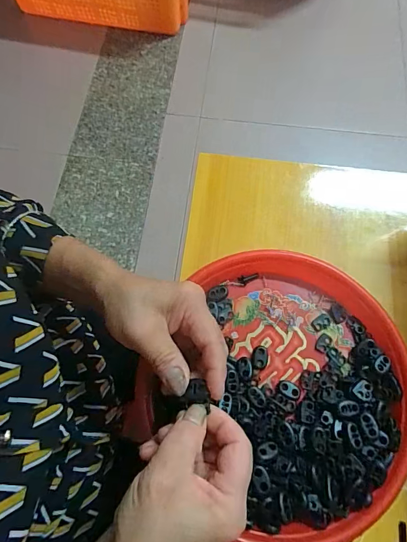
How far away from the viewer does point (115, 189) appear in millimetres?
989

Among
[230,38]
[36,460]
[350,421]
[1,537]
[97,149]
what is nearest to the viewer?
[1,537]

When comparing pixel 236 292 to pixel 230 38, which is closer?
pixel 236 292

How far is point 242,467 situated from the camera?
25.1 centimetres

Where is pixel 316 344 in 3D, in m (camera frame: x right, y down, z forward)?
(0.110, 0.067, 0.367)

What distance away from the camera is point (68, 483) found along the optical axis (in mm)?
341

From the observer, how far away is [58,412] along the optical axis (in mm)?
269

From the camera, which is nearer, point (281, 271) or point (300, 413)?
point (300, 413)

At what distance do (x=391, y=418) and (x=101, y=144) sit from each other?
0.97 metres

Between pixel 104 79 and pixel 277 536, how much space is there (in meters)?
1.18

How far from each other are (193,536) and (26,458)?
111 millimetres

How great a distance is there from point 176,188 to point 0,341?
0.81 m

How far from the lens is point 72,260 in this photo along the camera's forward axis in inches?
12.63

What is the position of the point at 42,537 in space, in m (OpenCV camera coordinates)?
(-0.124, 0.203, 0.319)

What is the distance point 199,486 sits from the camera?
24.3 cm

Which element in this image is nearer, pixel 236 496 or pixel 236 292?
pixel 236 496

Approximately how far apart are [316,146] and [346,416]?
918mm

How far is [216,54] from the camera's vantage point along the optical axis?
1.26 meters

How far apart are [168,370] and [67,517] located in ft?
0.60

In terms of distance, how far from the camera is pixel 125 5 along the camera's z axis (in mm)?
1071

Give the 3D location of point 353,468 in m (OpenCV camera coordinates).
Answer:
(0.122, 0.156, 0.320)

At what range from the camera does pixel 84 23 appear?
1.18 metres

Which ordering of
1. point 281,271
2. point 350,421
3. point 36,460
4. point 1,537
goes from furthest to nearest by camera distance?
point 281,271, point 350,421, point 36,460, point 1,537
